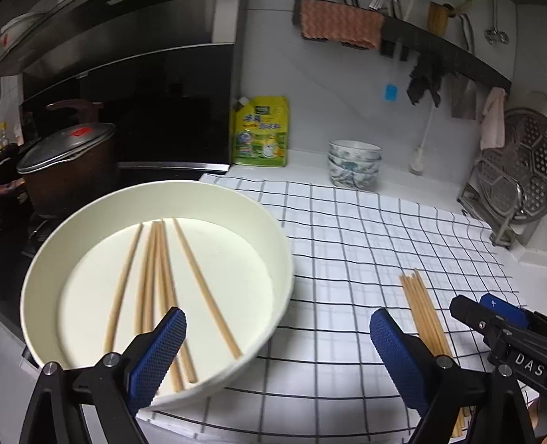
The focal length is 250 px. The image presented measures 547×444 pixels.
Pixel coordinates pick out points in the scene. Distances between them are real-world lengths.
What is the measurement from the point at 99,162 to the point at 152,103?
266 mm

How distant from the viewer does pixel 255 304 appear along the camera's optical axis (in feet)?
0.767

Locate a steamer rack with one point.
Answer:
(526,167)

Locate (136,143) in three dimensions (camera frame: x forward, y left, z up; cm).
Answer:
(53.5, 35.0, 20.8)

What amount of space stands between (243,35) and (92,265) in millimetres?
544

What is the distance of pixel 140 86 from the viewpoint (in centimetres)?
45.0

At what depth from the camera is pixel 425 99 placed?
1.526 feet

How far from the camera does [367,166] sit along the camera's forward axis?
0.457 meters

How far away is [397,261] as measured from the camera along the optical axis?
33.8 cm

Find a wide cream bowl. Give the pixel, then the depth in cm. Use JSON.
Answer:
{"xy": [247, 223], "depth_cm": 30.0}

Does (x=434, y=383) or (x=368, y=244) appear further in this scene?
(x=368, y=244)

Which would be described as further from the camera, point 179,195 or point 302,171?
point 302,171

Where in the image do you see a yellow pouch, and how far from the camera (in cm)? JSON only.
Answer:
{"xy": [263, 135], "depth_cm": 55.7}

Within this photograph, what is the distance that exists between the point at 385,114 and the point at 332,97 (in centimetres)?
13.6

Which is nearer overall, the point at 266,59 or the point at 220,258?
the point at 220,258

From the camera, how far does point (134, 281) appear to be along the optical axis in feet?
0.774

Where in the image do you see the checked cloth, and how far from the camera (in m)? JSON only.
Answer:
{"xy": [359, 235], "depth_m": 0.384}

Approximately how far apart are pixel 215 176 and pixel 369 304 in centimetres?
37.6

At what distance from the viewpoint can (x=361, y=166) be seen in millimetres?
456

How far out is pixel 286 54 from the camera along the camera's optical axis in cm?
46.8

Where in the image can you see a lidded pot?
(67, 163)

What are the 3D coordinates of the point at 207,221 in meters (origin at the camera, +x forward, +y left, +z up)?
(0.334, 0.092, 0.002)
